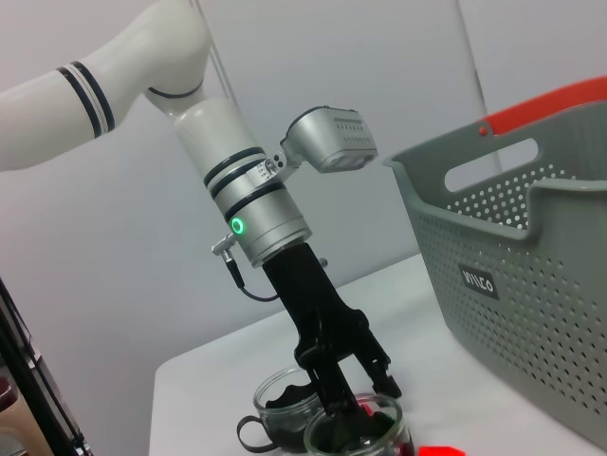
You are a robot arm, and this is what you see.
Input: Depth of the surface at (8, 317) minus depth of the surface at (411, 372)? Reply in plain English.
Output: The surface at (8, 317) sits 24.4 in further back.
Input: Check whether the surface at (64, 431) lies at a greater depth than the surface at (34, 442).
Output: Nope
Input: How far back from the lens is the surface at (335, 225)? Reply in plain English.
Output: Depth: 34.1 in.
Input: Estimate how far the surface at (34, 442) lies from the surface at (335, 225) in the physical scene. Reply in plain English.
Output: They're about 55.1 in apart.
